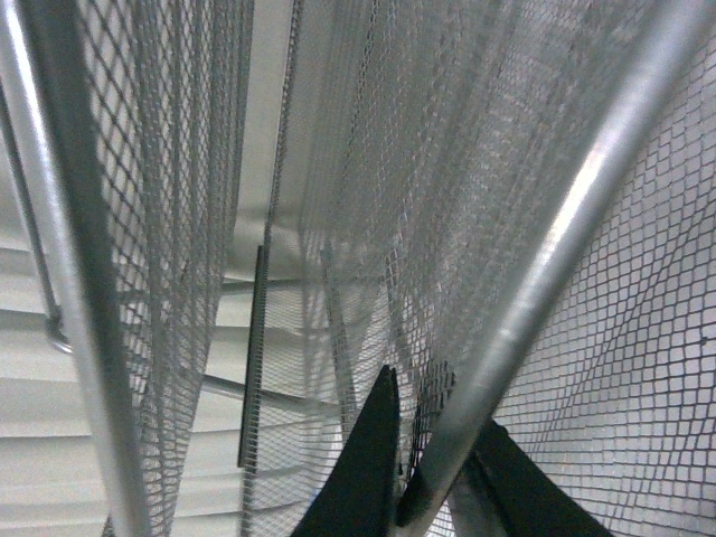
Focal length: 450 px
camera to the spot at pixel (54, 455) distance pls
Measure in centimetres. Just the number. 51.3
Who's farther from the camera here, the spot at pixel (566, 118) or the spot at pixel (559, 510)? spot at pixel (566, 118)
Need the closer of the spot at pixel (478, 473) and the spot at pixel (12, 339) to the camera. spot at pixel (478, 473)
